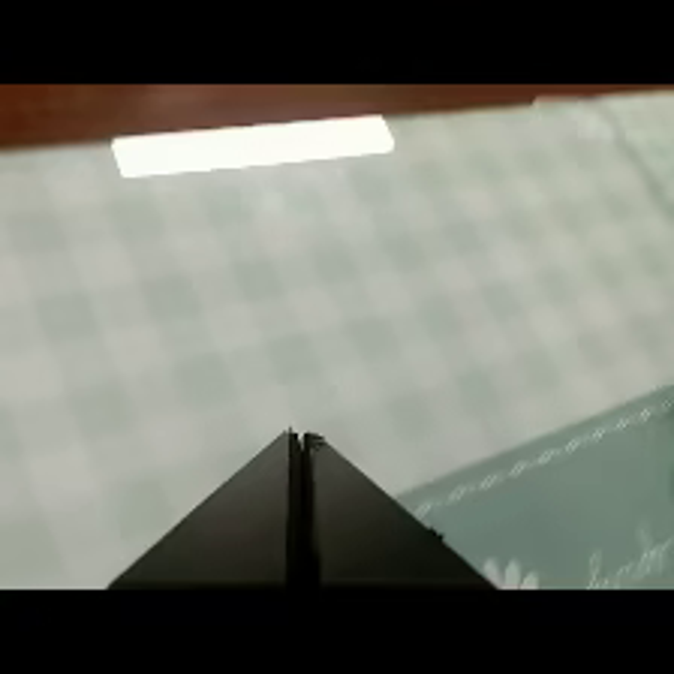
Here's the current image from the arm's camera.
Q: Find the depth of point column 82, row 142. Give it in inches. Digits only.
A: 22.2
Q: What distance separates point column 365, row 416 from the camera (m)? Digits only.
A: 0.564
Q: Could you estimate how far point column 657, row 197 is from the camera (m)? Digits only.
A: 0.800
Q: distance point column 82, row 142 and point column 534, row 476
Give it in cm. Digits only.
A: 45.1
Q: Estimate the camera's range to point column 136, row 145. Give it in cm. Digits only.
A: 58.1
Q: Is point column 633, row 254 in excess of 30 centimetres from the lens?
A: Yes
